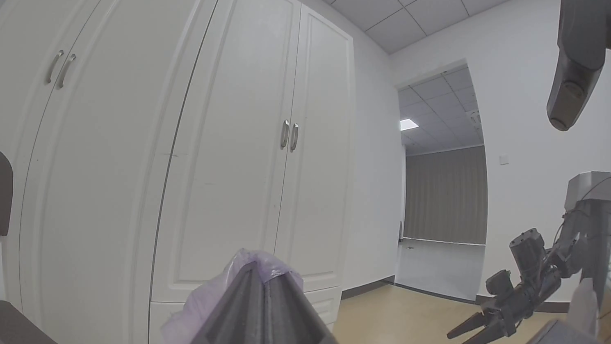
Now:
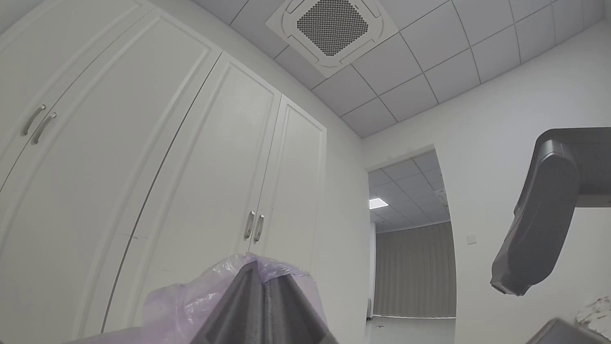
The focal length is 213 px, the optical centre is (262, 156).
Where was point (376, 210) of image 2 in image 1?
[406, 132]
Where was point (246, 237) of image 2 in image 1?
[283, 146]
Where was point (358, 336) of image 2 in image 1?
[390, 256]
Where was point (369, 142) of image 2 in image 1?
[397, 57]
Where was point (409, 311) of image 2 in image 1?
[437, 235]
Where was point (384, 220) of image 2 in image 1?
[414, 143]
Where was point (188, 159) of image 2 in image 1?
[215, 74]
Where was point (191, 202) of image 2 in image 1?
[225, 116]
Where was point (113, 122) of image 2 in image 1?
[134, 50]
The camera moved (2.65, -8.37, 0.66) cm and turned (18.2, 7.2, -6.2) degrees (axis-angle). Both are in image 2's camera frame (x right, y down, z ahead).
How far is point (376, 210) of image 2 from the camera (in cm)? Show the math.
Same point in image 1: (406, 132)
Lens distortion: too large to triangulate
Depth ≈ 521.7 cm
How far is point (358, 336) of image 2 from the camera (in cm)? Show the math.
Same point in image 1: (390, 256)
Lens distortion: too large to triangulate
Depth ≈ 170.5 cm
